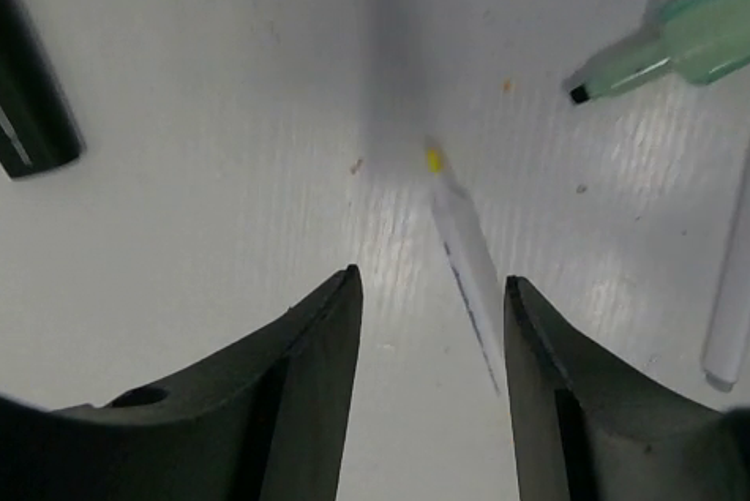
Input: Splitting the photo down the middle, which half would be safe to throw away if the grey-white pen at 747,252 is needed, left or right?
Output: left
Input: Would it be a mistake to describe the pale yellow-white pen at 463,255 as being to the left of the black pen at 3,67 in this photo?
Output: yes
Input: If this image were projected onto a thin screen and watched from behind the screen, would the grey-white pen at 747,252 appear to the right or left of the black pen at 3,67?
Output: left
